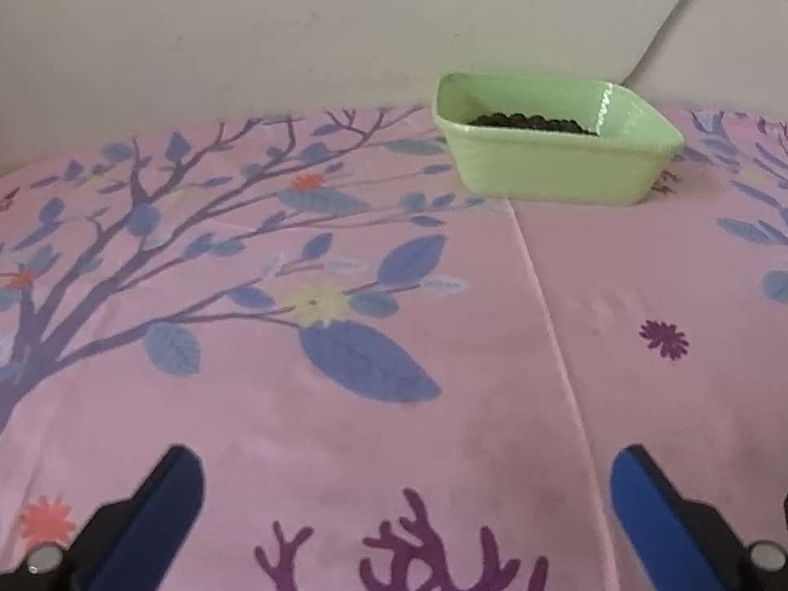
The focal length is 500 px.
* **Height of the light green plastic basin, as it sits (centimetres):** 5.2
